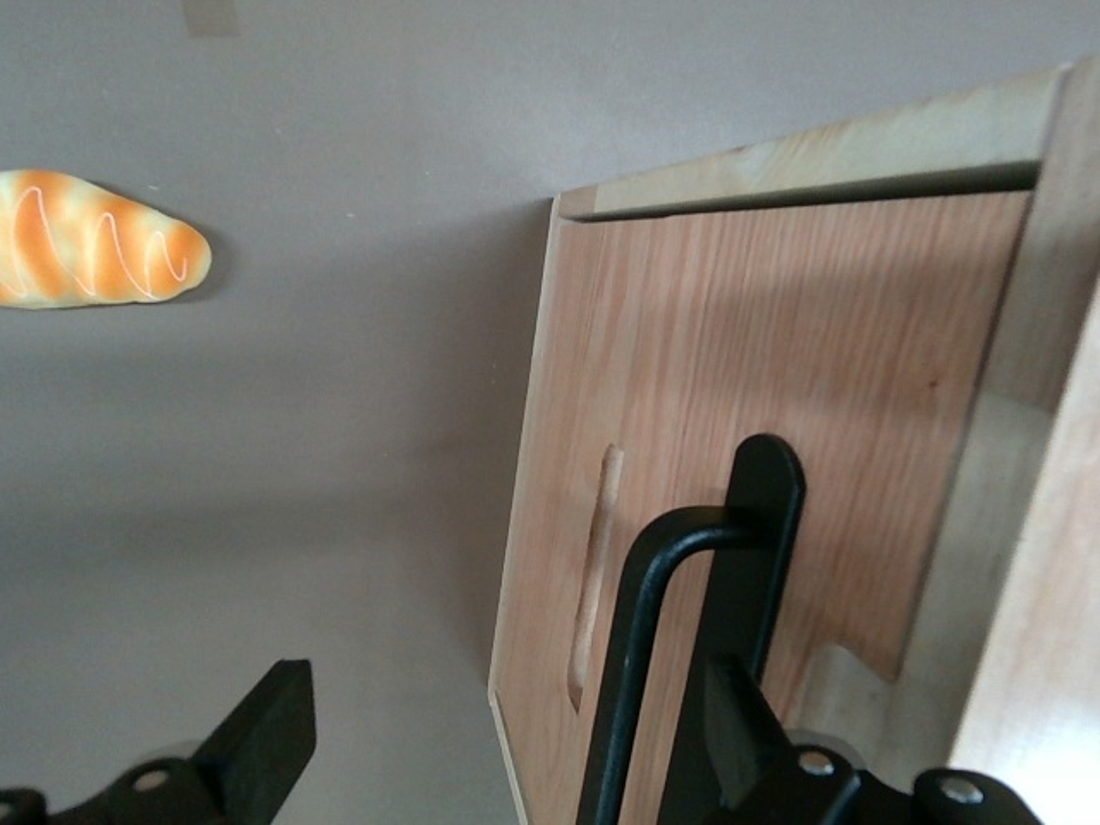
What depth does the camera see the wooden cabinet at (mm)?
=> Roughly 138 mm.
